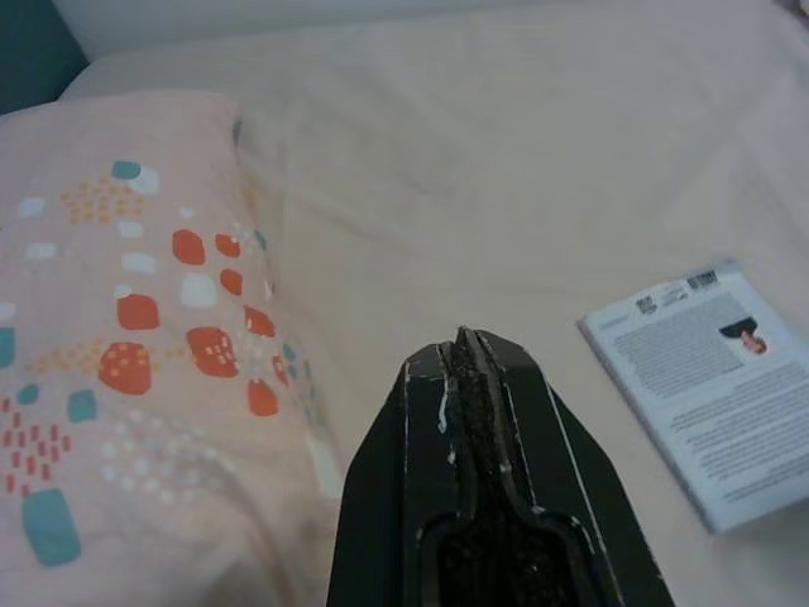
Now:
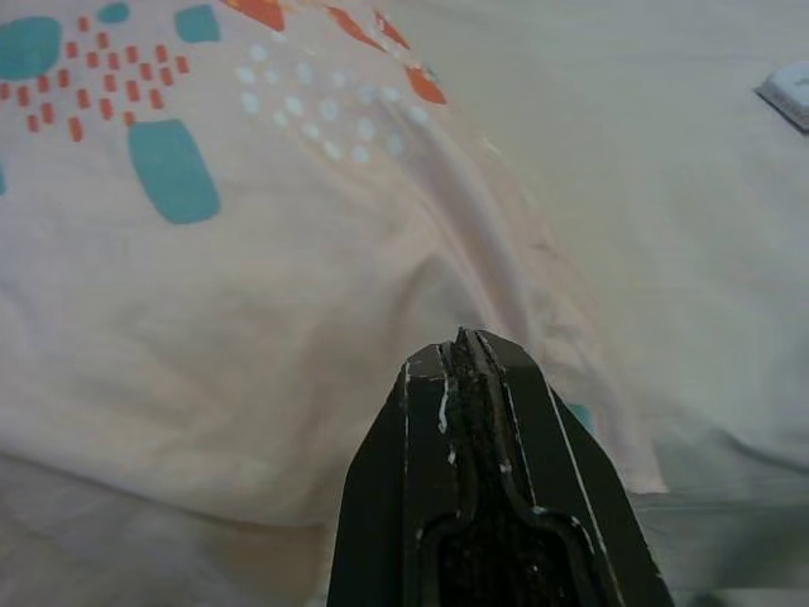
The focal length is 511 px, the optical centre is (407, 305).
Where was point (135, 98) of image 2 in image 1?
[32, 472]
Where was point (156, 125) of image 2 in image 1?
[43, 494]
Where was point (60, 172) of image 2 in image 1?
out of view
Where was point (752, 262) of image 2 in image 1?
hidden
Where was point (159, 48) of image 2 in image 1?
[53, 428]
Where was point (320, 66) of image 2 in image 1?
[166, 427]
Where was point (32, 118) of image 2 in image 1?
out of view
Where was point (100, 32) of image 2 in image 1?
[16, 412]
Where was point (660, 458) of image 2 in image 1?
out of view
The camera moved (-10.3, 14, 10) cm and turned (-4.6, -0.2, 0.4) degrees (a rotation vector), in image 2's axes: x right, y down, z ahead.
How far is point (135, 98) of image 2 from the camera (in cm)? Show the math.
In image 1: (32, 472)
Lens distortion: small
Corrected for the turn = (32, 472) rotated by (4.6, 0.2, -0.4) degrees = (44, 430)
Shift in y = 430 - 98 = 332 px
Pixels from centre = 430 - 305 = 125 px
Depth = (focal length × move down - pixels from centre × move ahead) / shift = (511 × 14 - 125 × 10) / 332 = (7154 - 1250) / 332 = 5904 / 332 = 17.8 cm
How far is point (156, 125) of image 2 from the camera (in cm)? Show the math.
In image 1: (43, 494)
Lens distortion: small
Corrected for the turn = (43, 494) rotated by (4.6, 0.2, -0.4) degrees = (56, 451)
Shift in y = 451 - 125 = 326 px
Pixels from centre = 451 - 305 = 146 px
Depth = (focal length × move down - pixels from centre × move ahead) / shift = (511 × 14 - 146 × 10) / 326 = (7154 - 1460) / 326 = 5694 / 326 = 17.5 cm
